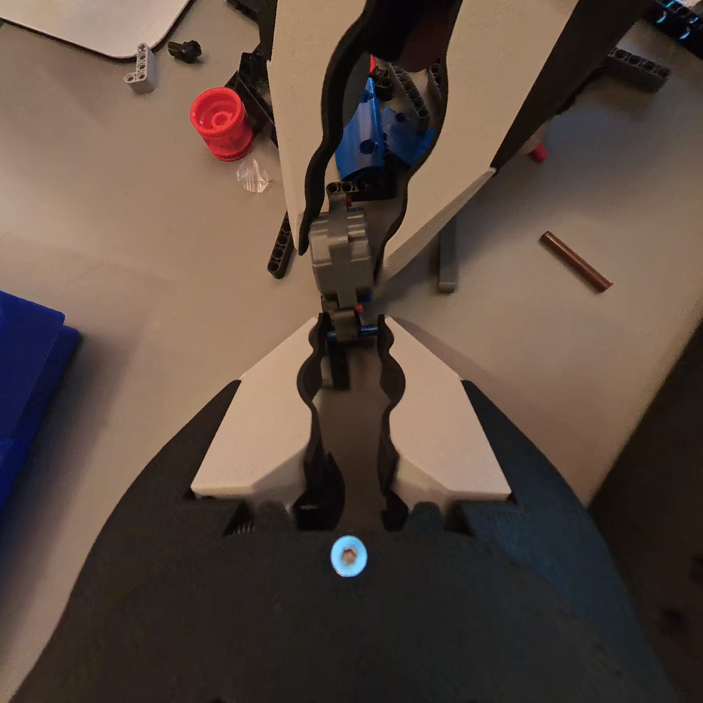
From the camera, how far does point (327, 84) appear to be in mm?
89

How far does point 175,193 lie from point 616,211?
24.9 cm

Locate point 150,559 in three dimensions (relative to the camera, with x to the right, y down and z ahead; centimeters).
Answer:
(-3.6, 3.7, 5.2)

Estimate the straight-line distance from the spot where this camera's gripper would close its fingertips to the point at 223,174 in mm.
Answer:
127

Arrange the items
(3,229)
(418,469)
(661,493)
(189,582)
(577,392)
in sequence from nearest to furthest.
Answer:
1. (189,582)
2. (418,469)
3. (661,493)
4. (577,392)
5. (3,229)

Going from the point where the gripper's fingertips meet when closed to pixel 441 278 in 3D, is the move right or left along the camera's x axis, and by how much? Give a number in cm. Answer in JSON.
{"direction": "right", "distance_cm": 4.5}

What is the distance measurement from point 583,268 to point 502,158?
9.1 centimetres

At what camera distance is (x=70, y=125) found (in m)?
0.20

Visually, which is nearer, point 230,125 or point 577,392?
point 577,392

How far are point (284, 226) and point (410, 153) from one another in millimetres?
80

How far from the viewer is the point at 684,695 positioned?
0.10m

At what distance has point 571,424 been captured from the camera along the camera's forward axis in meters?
0.14

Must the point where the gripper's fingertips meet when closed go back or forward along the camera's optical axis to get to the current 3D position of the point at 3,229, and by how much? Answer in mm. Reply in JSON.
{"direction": "forward", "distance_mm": 40}

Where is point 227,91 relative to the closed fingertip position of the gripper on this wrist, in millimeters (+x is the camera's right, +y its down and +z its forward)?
(-70, -132, 16)

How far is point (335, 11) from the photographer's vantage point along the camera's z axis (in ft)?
0.26

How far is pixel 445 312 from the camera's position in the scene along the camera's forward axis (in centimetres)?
15.2

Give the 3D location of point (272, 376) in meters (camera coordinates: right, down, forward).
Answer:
(-0.025, 0.008, 0.096)

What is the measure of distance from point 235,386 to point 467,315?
0.12 meters

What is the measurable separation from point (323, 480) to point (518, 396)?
0.10m

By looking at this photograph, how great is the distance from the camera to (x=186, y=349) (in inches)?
6.44

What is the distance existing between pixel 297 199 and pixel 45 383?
0.17 meters

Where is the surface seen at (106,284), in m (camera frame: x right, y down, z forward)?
(-0.146, -0.040, 0.176)

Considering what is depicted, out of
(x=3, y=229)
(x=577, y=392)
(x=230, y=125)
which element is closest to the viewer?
(x=577, y=392)

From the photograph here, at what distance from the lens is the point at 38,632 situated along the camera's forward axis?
0.470ft

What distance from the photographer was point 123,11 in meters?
0.21
